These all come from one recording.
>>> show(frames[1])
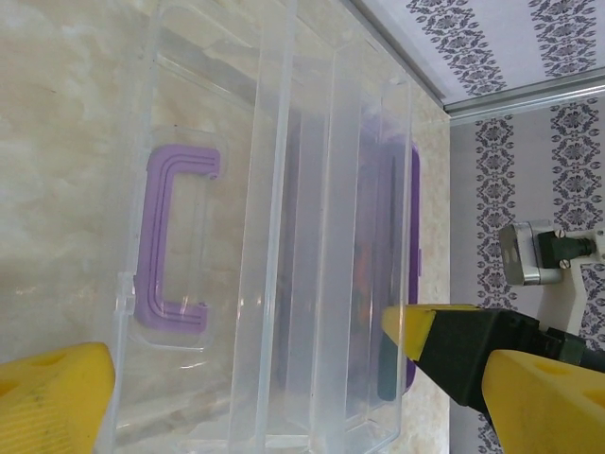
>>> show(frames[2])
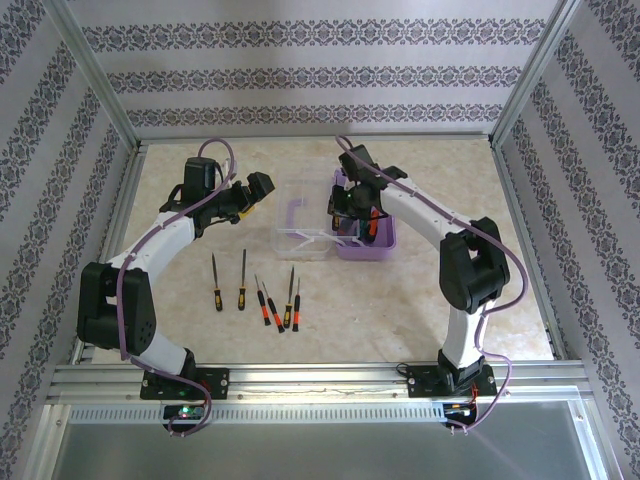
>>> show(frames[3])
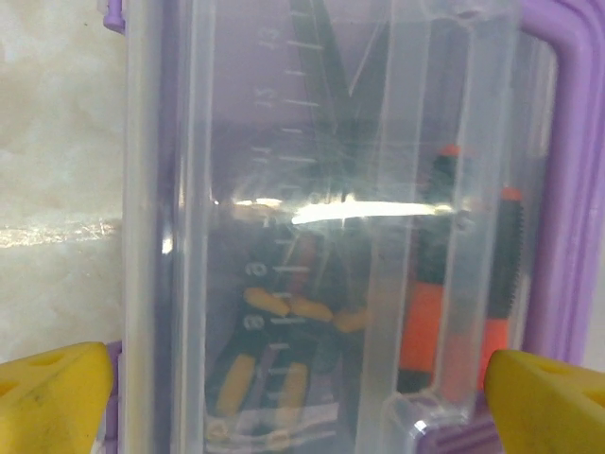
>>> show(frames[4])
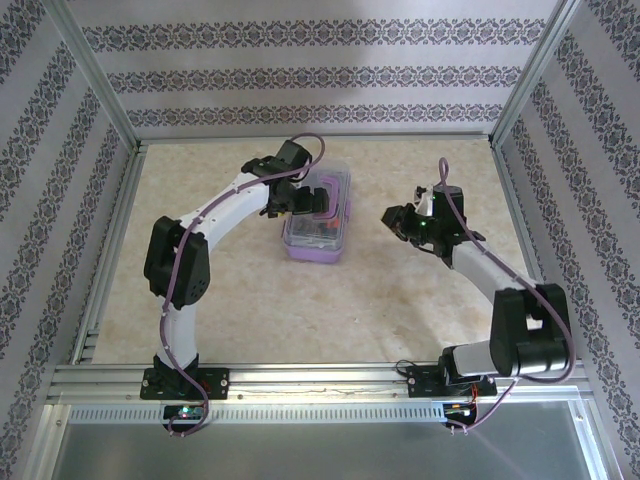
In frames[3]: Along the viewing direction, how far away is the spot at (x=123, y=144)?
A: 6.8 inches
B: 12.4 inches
A
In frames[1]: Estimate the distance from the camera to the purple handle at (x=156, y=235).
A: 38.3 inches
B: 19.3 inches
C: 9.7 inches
C
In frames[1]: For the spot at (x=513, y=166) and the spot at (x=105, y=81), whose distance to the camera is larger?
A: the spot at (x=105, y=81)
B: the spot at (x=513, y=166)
B
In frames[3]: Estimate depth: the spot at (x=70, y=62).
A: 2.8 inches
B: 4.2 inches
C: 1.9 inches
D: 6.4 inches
D
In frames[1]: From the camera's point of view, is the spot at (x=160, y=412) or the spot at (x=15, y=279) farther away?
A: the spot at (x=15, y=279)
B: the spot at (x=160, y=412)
B
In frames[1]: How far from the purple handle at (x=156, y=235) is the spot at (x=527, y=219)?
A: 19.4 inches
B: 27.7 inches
B
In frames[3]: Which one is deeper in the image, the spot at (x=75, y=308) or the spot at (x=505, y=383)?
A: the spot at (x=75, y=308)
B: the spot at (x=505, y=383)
A
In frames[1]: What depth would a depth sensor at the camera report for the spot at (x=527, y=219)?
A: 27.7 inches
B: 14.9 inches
A
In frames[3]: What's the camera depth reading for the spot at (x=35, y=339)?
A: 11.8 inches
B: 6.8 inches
B
